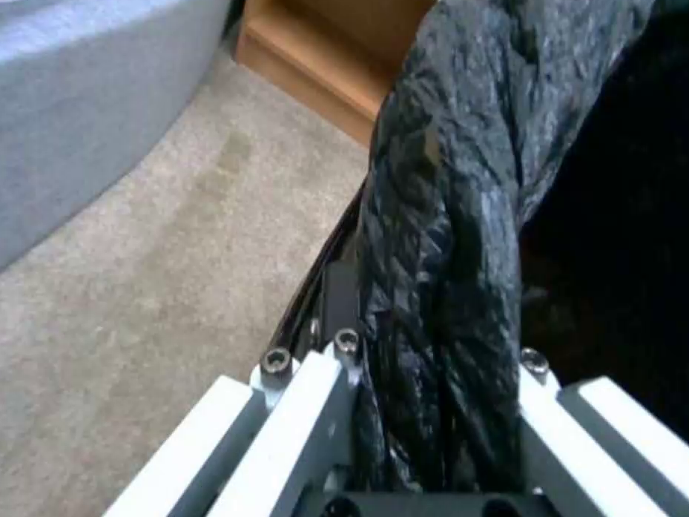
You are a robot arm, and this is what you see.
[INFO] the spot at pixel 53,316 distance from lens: 36 centimetres
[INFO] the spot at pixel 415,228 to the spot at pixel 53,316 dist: 42 centimetres
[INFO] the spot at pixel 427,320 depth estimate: 8 centimetres
